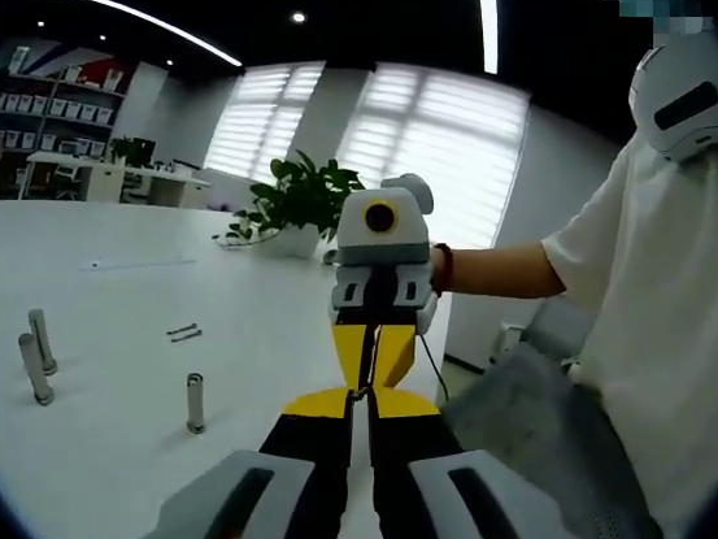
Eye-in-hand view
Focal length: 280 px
> Need the camera-distance difference: the spot at pixel (x=429, y=81) minus the spot at pixel (x=256, y=346). No need to be exact.
2.01 m
> Which object has the greater depth, the spot at pixel (x=287, y=322) or the spot at pixel (x=495, y=72)?
the spot at pixel (x=495, y=72)
> How much more depth does the spot at pixel (x=461, y=246) have than the spot at pixel (x=239, y=399)? No need to be exact.
2.11 m
> So how far away from us is the spot at pixel (x=503, y=426) in this picture? No need to be exact.
0.23 m
